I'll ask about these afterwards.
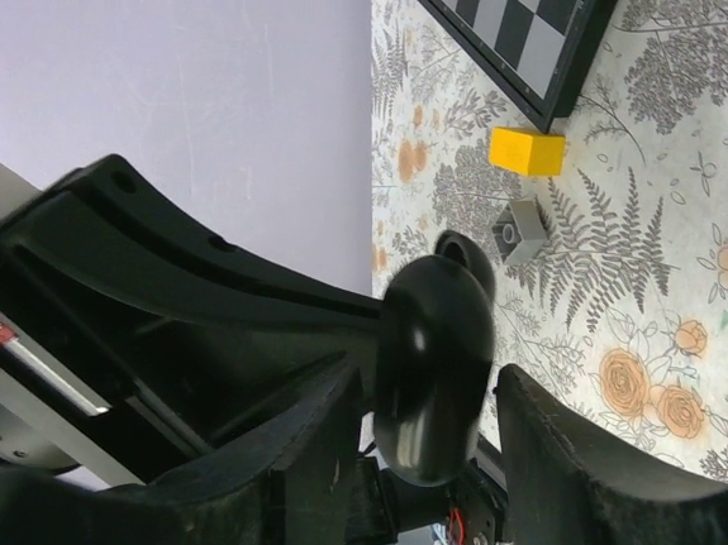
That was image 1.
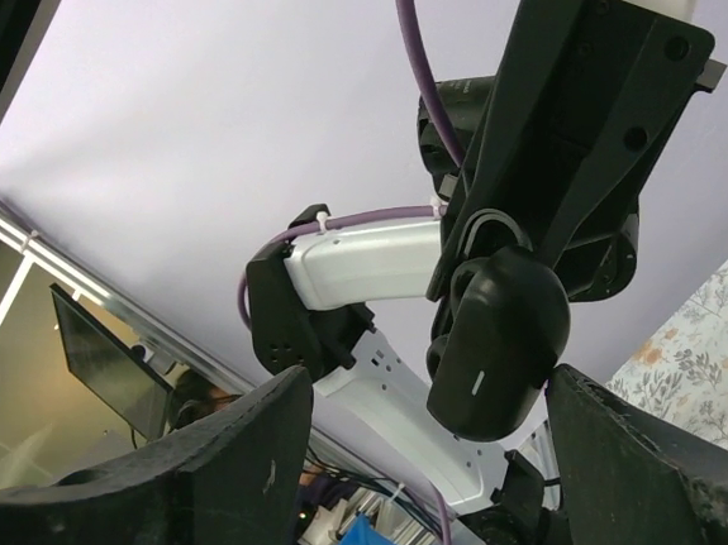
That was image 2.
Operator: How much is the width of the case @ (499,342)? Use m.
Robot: 0.03
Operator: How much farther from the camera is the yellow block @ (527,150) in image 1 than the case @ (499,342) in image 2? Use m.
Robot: 0.20
